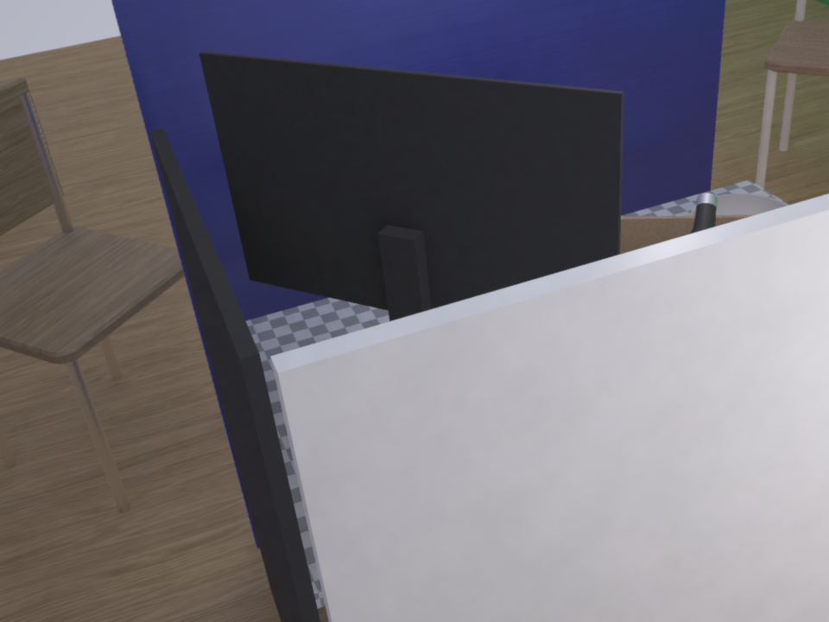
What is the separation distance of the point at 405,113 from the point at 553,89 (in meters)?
0.20

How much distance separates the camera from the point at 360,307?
166.6cm

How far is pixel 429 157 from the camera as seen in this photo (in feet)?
4.01

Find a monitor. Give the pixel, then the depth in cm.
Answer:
(413, 179), 125.3 cm

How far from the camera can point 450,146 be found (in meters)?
1.20

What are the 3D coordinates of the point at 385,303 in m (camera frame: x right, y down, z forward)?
(-0.041, -0.010, 1.396)

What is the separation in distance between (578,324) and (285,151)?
73.0cm

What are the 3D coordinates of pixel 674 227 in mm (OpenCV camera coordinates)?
(420, -134, 1583)

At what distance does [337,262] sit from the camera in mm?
1397

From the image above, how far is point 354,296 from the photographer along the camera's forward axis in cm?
141.9

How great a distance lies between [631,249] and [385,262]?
19.63 inches

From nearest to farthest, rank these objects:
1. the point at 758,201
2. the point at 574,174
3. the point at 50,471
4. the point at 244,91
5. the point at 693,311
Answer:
the point at 693,311 → the point at 574,174 → the point at 244,91 → the point at 758,201 → the point at 50,471

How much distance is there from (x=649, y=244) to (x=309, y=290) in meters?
0.57

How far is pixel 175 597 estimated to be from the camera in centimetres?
202.7

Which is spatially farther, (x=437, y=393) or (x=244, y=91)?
(x=244, y=91)

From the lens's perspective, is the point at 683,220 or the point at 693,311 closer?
the point at 693,311

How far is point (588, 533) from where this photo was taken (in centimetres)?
82.3

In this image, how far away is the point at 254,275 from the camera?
1497 millimetres
